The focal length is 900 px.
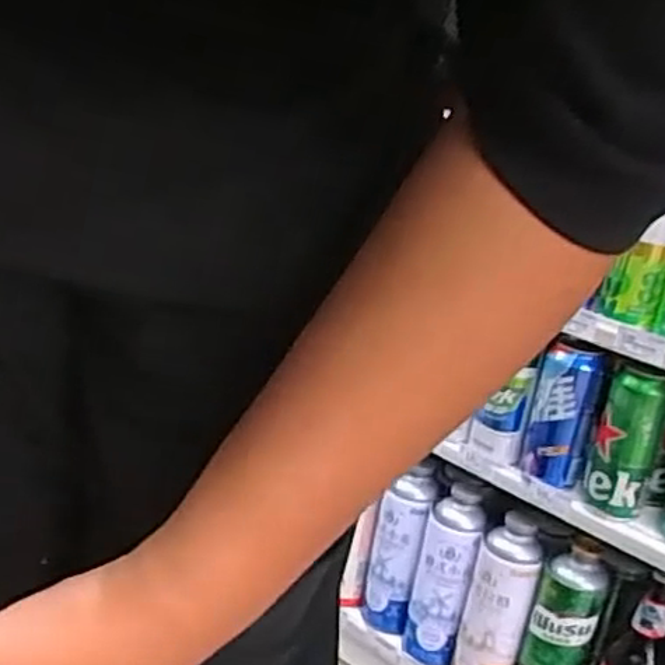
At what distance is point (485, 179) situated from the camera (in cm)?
31.2

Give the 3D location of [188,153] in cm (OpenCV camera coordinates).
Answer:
(-6.3, -7.7, 40.2)

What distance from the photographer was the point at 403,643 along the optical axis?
1.160 m

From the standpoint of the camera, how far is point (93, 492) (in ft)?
1.572

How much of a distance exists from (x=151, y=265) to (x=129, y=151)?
0.050 m

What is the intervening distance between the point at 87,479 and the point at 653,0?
1.148 feet

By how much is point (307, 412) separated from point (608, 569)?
84.9 centimetres

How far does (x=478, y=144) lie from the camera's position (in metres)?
0.318

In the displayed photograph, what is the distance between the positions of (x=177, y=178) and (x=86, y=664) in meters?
0.207

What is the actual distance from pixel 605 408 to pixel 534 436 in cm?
8.5

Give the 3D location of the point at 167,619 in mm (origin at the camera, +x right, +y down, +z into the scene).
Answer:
(-61, 106, 323)

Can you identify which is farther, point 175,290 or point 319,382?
point 175,290

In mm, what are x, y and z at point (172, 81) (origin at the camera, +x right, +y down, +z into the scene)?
(-69, -106, 398)

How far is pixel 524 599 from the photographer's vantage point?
3.423 ft

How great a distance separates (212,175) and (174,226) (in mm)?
28

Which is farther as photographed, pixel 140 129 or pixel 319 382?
pixel 140 129

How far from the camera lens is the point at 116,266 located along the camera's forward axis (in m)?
0.413

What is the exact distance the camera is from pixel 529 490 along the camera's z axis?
98.2cm

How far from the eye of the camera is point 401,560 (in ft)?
3.805

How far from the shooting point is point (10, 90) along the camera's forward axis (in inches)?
16.16
